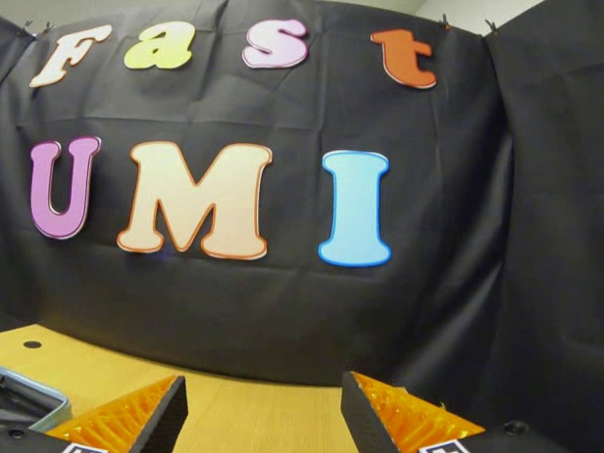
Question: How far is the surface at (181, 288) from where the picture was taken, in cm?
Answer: ~68.3 centimetres

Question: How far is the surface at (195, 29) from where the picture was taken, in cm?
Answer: ~80.5 centimetres

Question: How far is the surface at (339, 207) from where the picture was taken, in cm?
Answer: ~73.3 centimetres

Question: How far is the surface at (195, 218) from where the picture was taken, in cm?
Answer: ~70.0 centimetres

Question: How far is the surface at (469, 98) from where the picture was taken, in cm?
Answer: ~79.4 centimetres

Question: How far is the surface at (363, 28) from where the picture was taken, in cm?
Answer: ~83.1 centimetres

